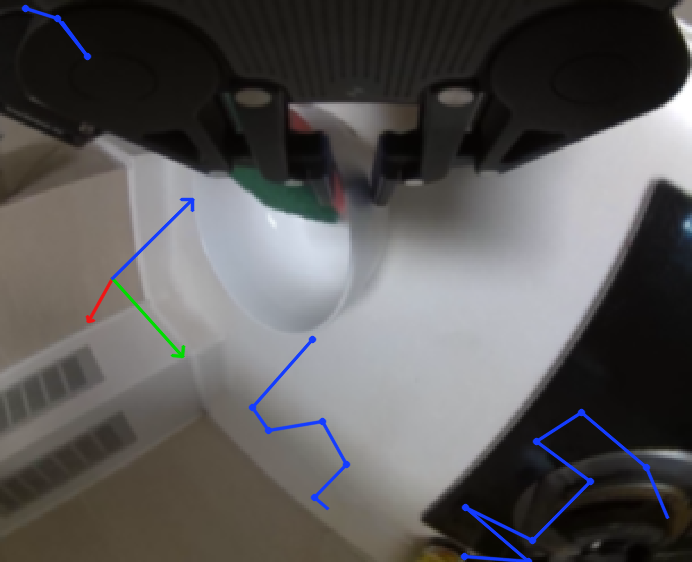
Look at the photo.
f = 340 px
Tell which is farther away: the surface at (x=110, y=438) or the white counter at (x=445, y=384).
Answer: I'd go with the surface at (x=110, y=438).
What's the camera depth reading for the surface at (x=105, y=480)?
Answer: I'd estimate 390 mm.
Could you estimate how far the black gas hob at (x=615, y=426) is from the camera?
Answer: Its depth is about 166 mm.
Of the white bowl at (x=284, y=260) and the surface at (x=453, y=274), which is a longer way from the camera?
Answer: Looks like the white bowl at (x=284, y=260).
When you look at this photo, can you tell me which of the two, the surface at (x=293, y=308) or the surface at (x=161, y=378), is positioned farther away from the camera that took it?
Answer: Looks like the surface at (x=161, y=378).
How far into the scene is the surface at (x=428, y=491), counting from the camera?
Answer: Estimated at 326 mm.
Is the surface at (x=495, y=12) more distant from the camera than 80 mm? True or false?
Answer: false
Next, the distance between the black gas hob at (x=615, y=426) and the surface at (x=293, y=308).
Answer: 245 mm
